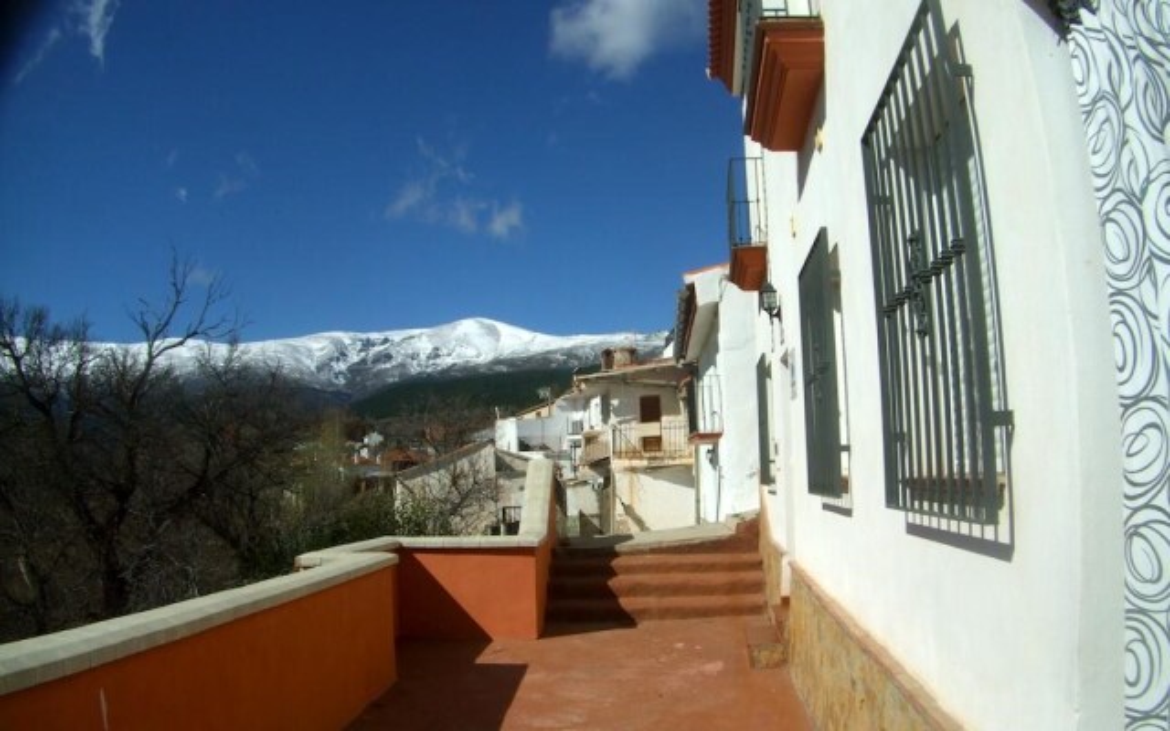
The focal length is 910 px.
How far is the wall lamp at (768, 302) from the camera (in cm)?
819.5
